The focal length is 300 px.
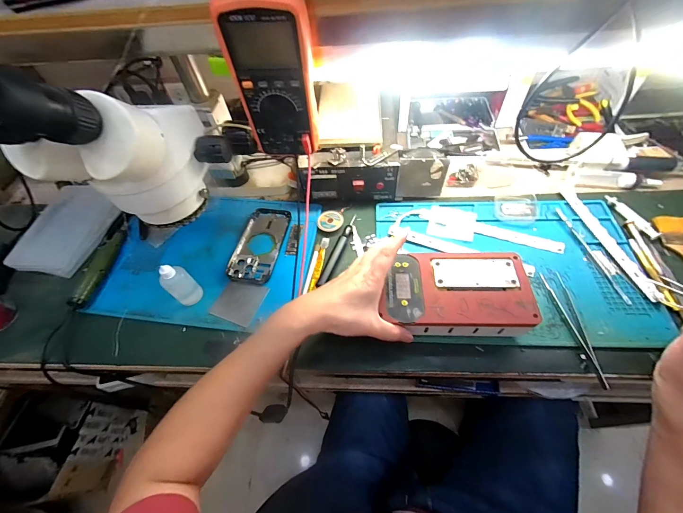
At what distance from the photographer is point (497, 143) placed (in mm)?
595

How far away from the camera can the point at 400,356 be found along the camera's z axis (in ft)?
1.344

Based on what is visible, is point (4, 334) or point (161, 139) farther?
point (4, 334)

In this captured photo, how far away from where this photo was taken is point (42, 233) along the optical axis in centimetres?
51.7

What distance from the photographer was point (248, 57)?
31.2 cm

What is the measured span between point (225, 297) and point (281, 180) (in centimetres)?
24.4

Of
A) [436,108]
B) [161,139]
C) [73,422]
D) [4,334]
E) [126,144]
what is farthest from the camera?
[73,422]

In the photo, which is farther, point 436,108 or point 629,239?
point 436,108

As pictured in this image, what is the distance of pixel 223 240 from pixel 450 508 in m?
0.551

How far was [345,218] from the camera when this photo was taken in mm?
518

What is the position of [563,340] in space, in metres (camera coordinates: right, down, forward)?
(0.280, 0.106, 0.378)

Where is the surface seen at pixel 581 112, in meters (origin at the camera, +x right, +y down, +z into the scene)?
(0.495, -0.297, 0.618)

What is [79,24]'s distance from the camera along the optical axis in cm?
32.8

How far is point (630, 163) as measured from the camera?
0.500m

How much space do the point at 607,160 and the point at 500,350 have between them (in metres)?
0.393

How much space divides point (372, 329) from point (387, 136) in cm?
33.6

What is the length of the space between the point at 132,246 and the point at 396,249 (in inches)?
17.81

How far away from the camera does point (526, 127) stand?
61.9 centimetres

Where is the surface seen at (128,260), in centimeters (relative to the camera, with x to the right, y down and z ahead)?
(-35.7, 0.8, 50.3)

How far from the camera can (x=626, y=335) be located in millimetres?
373

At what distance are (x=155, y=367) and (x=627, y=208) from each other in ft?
2.471

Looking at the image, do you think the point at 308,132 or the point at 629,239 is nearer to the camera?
the point at 308,132

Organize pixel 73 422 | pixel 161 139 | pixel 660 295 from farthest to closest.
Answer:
pixel 73 422
pixel 660 295
pixel 161 139
